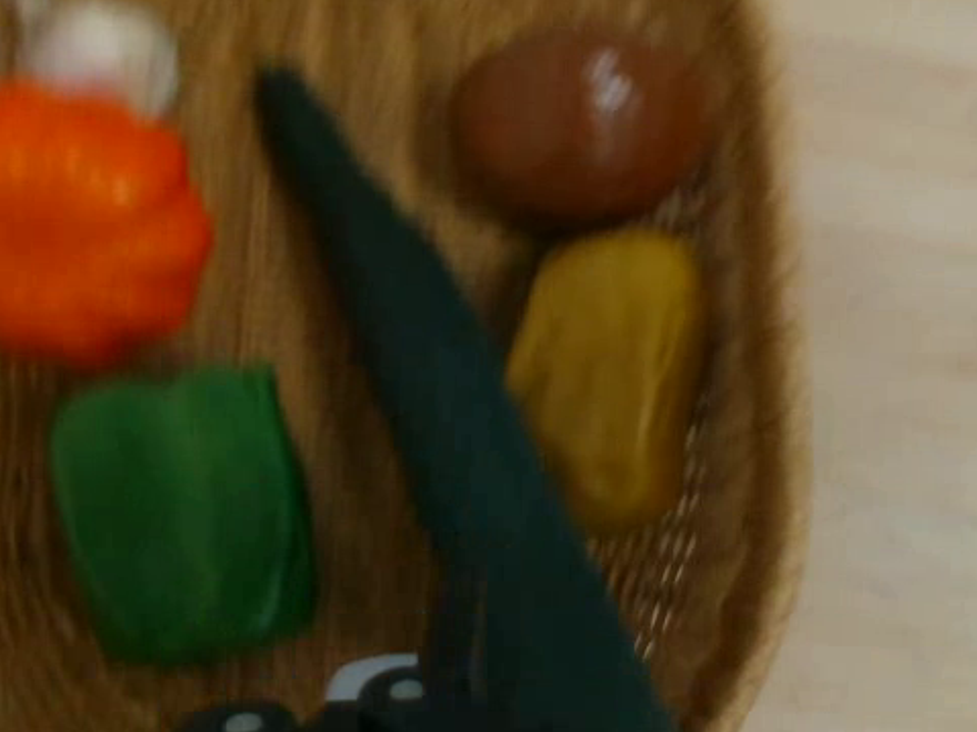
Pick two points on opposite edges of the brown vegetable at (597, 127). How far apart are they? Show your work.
Physical size ≈ 8.1 cm
Endpoints: (451, 136), (716, 121)
Apparent size = √((716 − 451)² + (136 − 121)²) = 265 px
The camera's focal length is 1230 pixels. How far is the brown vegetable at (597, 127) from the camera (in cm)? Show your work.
Depth = focal length × physical size ÷ apparent size = 1230 × 8.1 ÷ 265 = 37.6 cm
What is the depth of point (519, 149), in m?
0.365
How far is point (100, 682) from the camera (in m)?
0.355
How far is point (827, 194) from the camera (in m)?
0.428
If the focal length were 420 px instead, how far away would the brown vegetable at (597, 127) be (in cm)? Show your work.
Depth = focal length × physical size ÷ apparent size = 420 × 8.1 ÷ 265 = 12.8 cm
